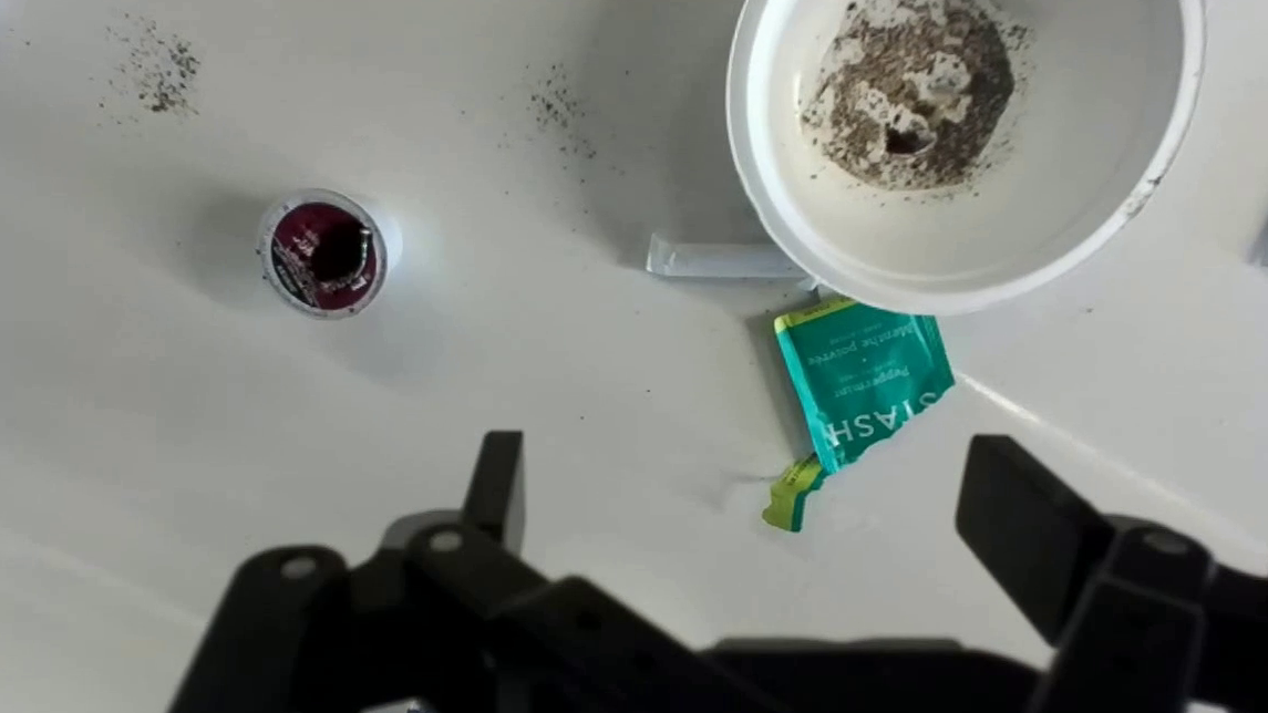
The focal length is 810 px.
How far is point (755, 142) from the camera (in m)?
0.282
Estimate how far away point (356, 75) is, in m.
0.330
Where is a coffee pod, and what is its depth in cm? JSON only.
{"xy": [323, 256], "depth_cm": 31.0}
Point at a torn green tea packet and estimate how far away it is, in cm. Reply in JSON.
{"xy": [864, 373], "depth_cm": 34.9}
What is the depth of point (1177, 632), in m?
0.091
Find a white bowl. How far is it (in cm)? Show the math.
Pixel: (1091, 130)
Edge pixels: (731, 150), (1176, 150)
Apparent size = 1176 − 731 = 445 px
Real size ≈ 14.9 cm
Depth = focal length × real size / apparent size = 810 × 14.9 / 445 = 27.1 cm
